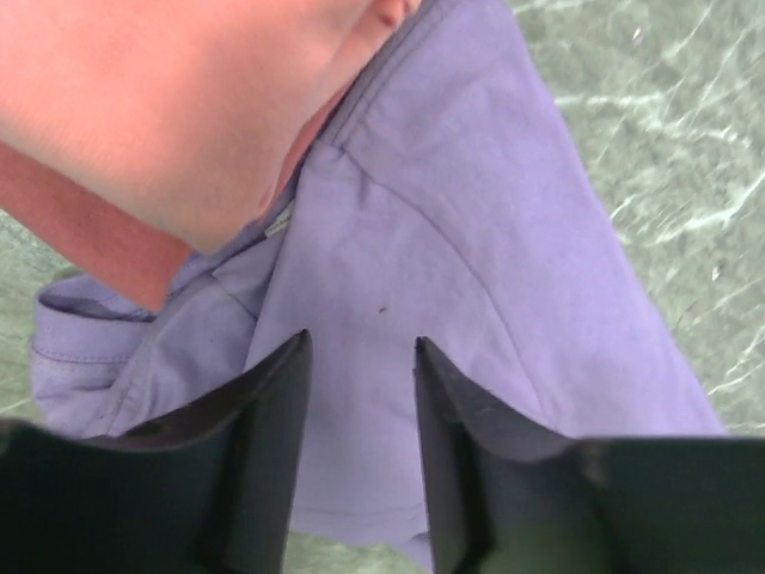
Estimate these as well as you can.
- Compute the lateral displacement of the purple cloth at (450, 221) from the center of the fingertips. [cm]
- 3.9 cm to the right
